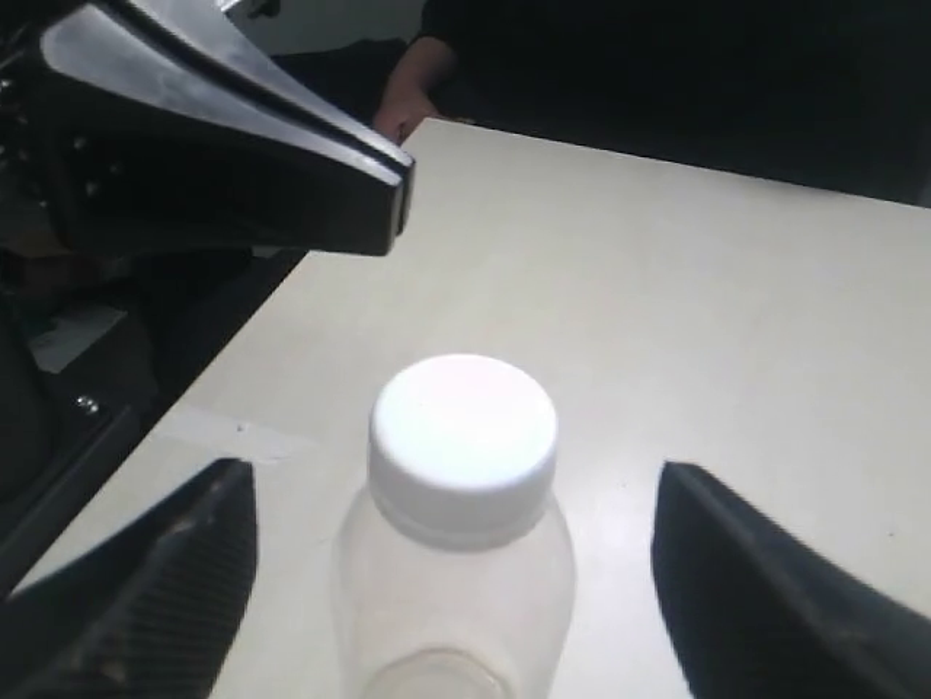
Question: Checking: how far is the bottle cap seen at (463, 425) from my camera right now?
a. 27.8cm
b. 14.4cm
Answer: b

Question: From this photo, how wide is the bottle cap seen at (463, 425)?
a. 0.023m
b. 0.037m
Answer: b

